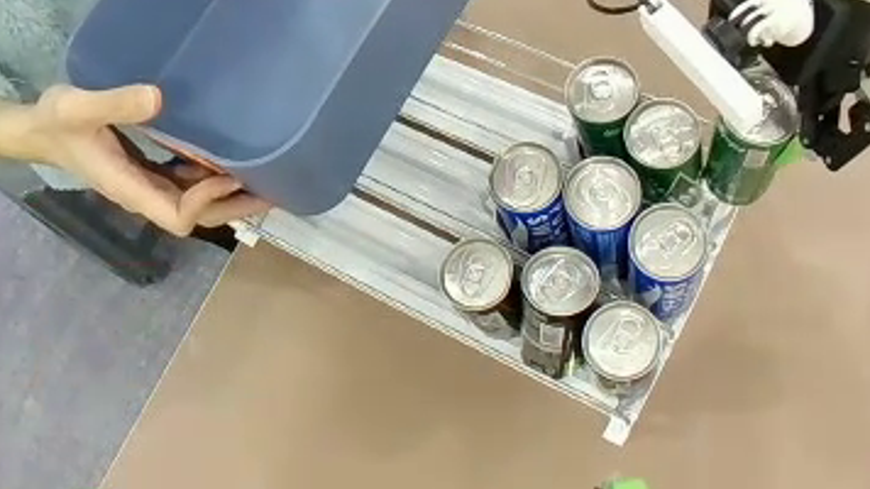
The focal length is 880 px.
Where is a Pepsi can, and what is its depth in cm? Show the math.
Location: (529, 174)
Opposite edges: (493, 201), (561, 194)
Apparent span = sqrt((561 - 493)^2 + (201 - 194)^2) = 68 px
Real span: about 4.6 cm
Depth = focal length * real span / apparent span = 880 * 4.6 / 68 = 59.5 cm
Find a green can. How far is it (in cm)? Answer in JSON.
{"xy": [663, 138], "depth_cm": 56.4}
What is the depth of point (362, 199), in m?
0.76
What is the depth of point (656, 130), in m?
0.57
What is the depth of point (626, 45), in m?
0.74
